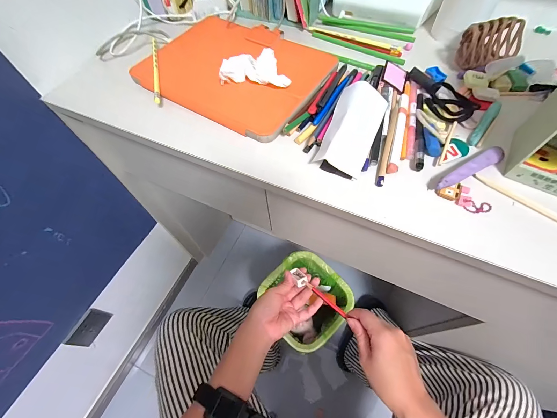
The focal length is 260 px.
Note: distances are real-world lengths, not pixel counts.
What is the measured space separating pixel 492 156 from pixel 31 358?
89.6 centimetres

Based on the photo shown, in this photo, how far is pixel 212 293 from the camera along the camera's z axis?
1025 millimetres

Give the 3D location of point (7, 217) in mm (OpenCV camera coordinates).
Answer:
(-456, 15, 434)

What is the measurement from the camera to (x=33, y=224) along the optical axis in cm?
46.5

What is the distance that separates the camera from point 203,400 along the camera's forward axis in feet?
1.08

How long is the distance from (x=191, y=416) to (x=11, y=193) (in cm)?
45.7

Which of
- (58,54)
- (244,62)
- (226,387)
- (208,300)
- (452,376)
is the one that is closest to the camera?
(226,387)

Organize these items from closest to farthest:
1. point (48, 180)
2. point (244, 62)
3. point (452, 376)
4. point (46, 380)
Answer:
point (244, 62)
point (48, 180)
point (452, 376)
point (46, 380)

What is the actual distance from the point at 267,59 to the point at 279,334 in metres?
0.40

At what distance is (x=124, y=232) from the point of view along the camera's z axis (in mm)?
665

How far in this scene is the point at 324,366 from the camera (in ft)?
4.49

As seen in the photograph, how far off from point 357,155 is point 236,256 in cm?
85.1

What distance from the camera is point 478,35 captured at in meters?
0.36

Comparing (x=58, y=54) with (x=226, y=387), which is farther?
(x=58, y=54)

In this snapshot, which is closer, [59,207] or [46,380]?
[59,207]

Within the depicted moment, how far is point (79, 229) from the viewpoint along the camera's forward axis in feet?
1.82

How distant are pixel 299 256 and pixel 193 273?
50.1cm

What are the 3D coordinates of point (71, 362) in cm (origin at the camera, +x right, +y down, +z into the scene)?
(-52.2, 38.7, 65.0)

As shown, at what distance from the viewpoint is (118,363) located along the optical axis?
0.82 m

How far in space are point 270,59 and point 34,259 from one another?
1.847 feet

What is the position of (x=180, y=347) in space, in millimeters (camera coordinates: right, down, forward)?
(-185, 262, 486)

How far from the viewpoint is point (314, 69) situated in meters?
0.40

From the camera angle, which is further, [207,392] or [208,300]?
[208,300]
